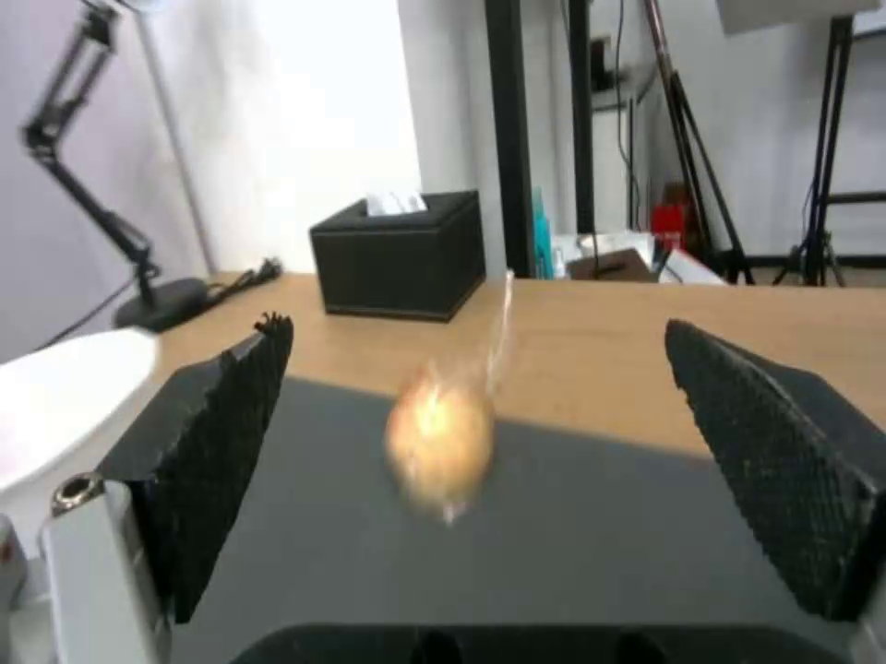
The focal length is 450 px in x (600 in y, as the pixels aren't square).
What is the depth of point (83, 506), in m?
0.067
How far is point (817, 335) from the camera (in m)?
0.392
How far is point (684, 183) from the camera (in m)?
2.387
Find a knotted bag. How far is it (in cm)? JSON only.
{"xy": [440, 444], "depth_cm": 30.7}
